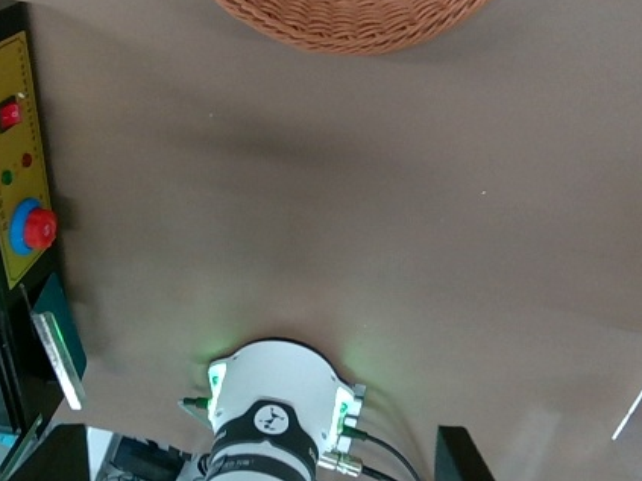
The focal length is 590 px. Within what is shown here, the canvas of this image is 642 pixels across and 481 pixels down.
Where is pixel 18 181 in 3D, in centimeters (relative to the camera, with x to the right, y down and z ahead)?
(-29.0, -5.7, 55.9)

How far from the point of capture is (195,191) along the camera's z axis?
621 millimetres

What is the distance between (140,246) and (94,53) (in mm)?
220

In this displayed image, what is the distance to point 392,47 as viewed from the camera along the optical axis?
457mm

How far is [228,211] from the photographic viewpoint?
0.63 meters

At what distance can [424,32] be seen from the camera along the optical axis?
451 mm

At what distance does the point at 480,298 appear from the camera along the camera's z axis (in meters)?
0.65

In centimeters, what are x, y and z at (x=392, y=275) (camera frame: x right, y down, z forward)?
(7.8, 3.8, 65.0)

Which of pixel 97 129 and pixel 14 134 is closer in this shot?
pixel 14 134

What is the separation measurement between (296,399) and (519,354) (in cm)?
26.6

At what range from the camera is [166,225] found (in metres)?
0.65

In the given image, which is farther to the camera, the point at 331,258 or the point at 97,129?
the point at 331,258

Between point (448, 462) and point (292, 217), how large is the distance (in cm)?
50.1

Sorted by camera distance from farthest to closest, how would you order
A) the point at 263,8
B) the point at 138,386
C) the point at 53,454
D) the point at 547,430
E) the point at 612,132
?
the point at 138,386
the point at 547,430
the point at 612,132
the point at 263,8
the point at 53,454

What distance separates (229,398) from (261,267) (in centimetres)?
15.2

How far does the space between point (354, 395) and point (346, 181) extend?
0.30 m

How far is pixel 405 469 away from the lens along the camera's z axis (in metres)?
0.84

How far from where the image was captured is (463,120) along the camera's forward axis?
21.38 inches

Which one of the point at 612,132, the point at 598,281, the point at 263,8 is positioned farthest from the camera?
the point at 598,281

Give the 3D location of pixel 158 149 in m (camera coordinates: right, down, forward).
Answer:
(-0.165, -0.093, 0.597)

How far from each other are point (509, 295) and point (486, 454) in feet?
0.91

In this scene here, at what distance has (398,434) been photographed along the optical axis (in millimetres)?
798

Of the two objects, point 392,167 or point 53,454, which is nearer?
point 53,454
